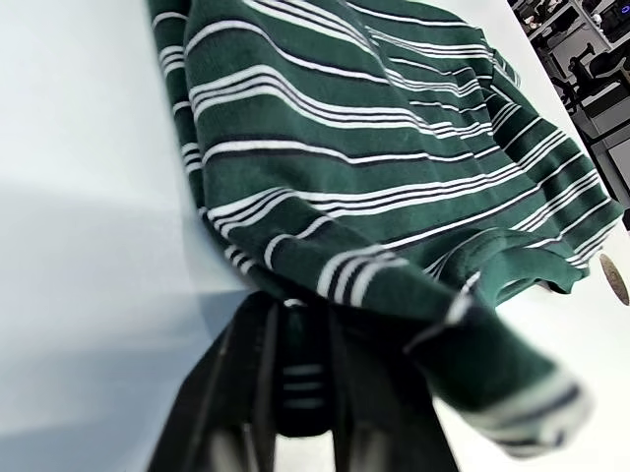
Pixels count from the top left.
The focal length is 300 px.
Find the depth of the cloth at pixel x=295, y=309.
Approximately 0.082 metres.
Which is closer to the camera if you compare the point at x=415, y=188 and the point at x=31, y=380?
The point at x=31, y=380 is nearer.
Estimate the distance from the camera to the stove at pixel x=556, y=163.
This photo doesn't show any stove.
